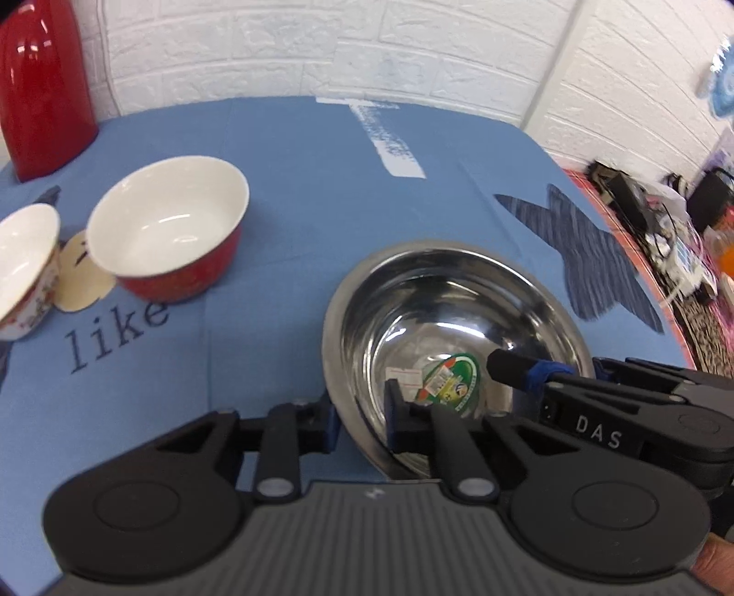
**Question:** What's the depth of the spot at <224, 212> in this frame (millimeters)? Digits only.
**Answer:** 210

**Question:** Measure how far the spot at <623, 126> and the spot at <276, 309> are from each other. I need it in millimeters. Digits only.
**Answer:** 816

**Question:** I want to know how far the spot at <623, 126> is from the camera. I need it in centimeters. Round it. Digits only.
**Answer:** 55

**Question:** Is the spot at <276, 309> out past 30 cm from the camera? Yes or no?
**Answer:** No.

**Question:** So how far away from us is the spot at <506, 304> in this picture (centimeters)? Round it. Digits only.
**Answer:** 20

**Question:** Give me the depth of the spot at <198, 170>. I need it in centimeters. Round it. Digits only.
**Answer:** 20

